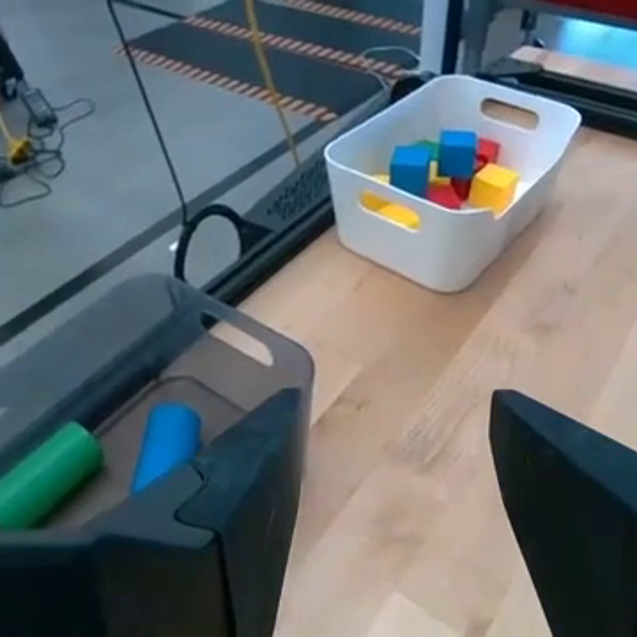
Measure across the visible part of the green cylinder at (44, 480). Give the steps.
Physical span ≈ 2.9 cm
Edge pixels: (25, 457), (60, 499)
Span in pixels = sqrt((60 - 25)^2 + (499 - 457)^2) = 55 px
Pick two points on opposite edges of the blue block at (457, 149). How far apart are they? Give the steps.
Physical span ≈ 3.6 cm
Edge pixels: (455, 175), (459, 131)
Span in pixels = sqrt((459 - 455)^2 + (175 - 131)^2) = 44 px
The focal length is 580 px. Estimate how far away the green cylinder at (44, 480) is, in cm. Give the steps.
Depth = focal length * physical span / span in pixels = 580 * 2.9 / 55 = 30.6 cm
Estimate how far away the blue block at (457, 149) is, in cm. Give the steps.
Depth = focal length * physical span / span in pixels = 580 * 3.6 / 44 = 47.5 cm
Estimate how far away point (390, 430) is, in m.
0.356
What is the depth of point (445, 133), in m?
0.481
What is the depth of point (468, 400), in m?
0.370
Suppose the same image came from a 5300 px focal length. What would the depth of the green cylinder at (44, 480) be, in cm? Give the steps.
Depth = focal length * physical span / span in pixels = 5300 * 2.9 / 55 = 279.5 cm
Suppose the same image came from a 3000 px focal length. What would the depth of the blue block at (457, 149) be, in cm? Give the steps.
Depth = focal length * physical span / span in pixels = 3000 * 3.6 / 44 = 245.5 cm
